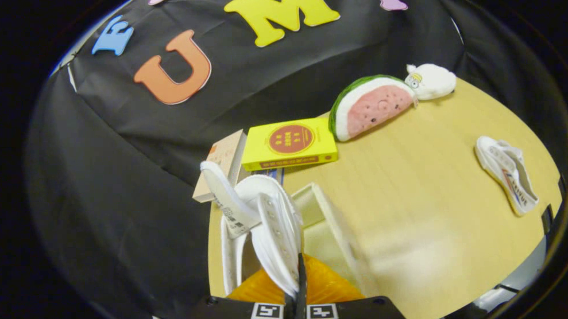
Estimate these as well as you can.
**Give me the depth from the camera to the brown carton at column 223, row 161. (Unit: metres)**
approx. 0.582 metres

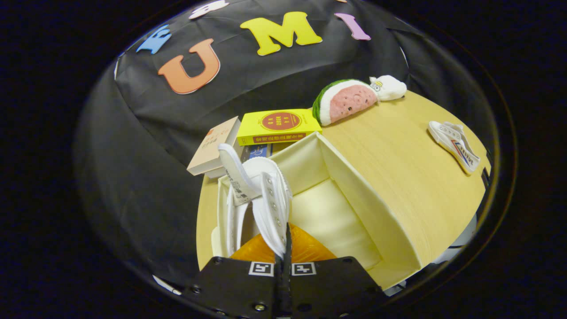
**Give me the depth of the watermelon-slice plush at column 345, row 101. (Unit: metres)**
approx. 0.415 metres

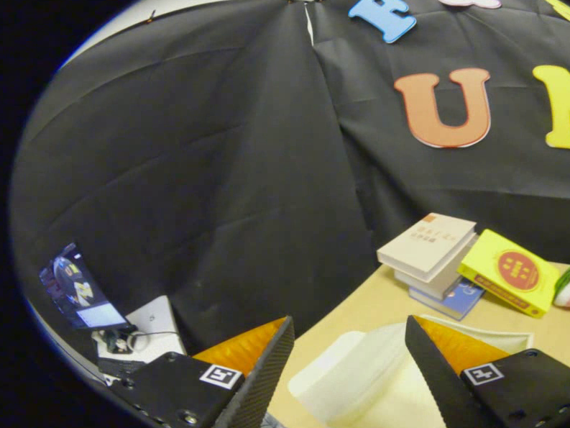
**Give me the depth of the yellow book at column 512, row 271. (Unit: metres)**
approx. 0.306 metres

